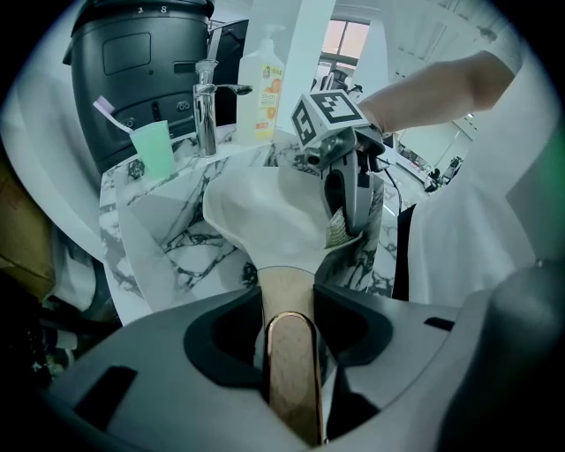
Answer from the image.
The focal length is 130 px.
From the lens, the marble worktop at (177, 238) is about 26.2 cm away.
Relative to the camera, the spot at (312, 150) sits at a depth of 17.9 cm.
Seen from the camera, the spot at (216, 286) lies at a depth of 22.4 cm.
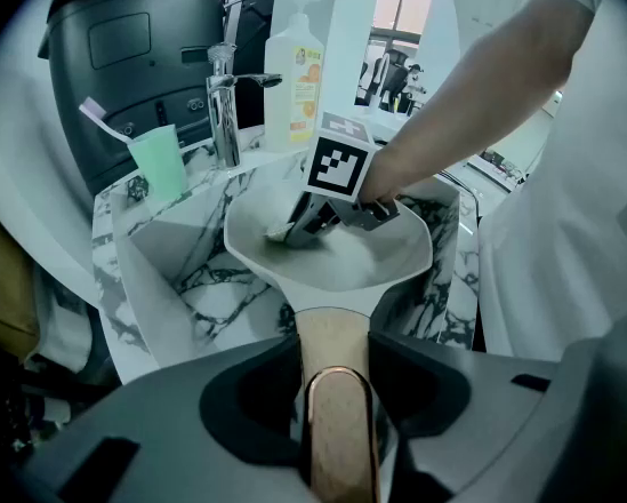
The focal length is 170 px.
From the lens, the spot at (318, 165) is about 16.5 cm away.
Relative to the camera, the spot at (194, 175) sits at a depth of 26.3 cm.
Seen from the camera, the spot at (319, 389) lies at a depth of 8.8 cm.
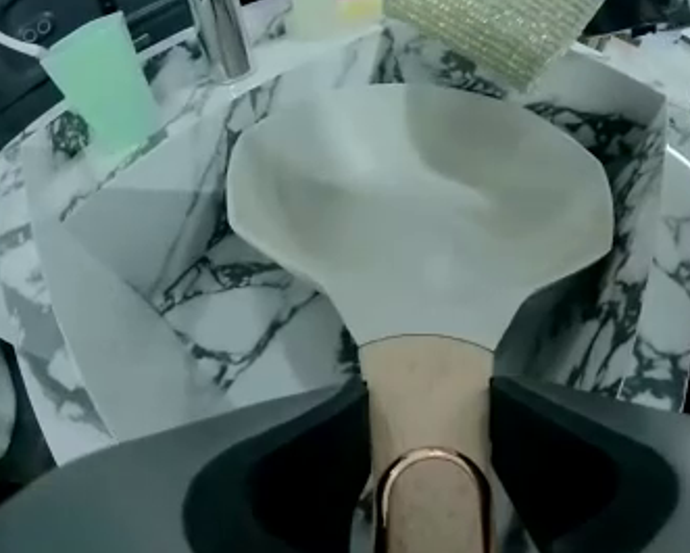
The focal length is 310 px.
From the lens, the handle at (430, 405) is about 10.2 cm away.
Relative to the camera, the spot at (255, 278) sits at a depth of 31.9 cm.
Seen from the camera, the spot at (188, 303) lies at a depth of 31.8 cm.
